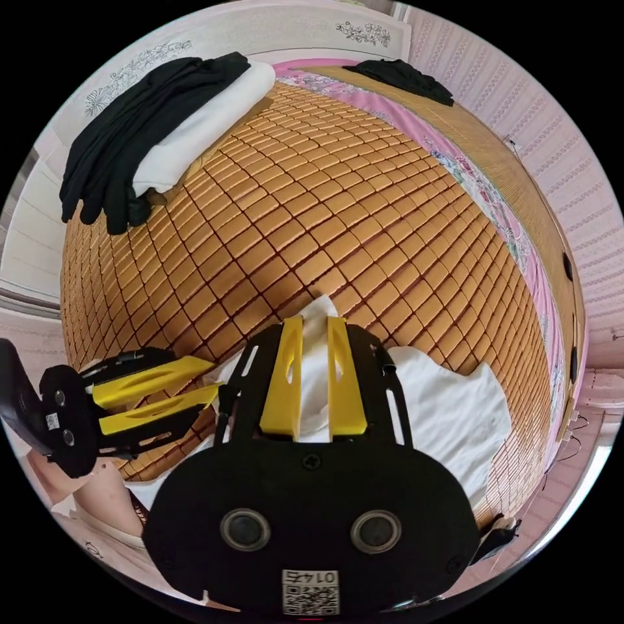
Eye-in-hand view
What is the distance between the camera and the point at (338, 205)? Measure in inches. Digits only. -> 6.7
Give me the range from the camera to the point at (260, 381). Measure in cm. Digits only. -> 7.4
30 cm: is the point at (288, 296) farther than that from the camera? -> nope
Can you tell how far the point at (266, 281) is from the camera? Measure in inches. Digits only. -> 6.3
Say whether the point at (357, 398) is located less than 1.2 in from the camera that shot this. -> nope
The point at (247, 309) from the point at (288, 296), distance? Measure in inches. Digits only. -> 1.5
